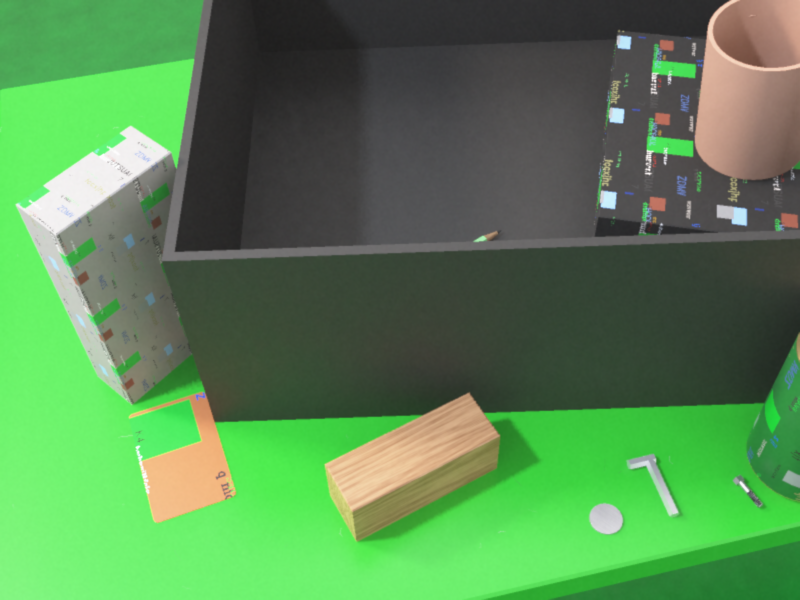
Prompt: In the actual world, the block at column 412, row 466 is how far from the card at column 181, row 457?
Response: 16.3 centimetres

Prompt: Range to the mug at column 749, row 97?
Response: 66.9 centimetres

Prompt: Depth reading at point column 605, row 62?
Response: 89.4 centimetres

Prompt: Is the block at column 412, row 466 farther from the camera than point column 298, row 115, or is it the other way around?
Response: point column 298, row 115

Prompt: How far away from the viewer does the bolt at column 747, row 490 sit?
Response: 62.9 centimetres

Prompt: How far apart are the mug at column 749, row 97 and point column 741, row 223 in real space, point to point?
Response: 9.1 centimetres

